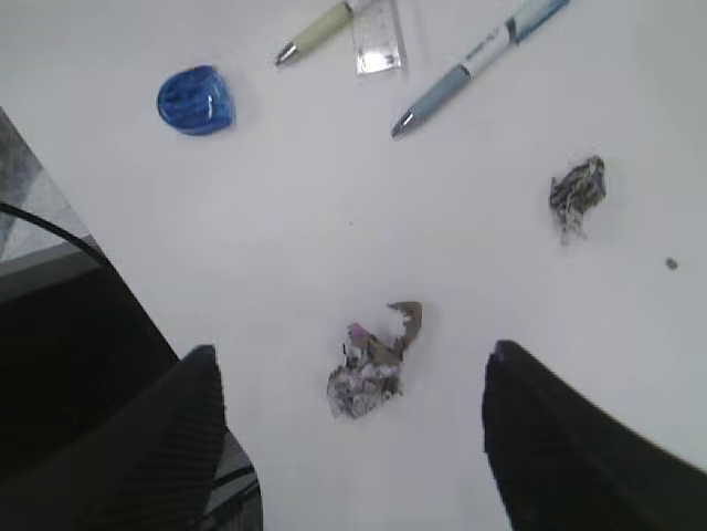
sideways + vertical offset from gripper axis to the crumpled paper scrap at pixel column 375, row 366 Right by 1.6 cm, down by 11.0 cm.
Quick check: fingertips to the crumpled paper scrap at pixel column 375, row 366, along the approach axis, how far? 14.3 cm.
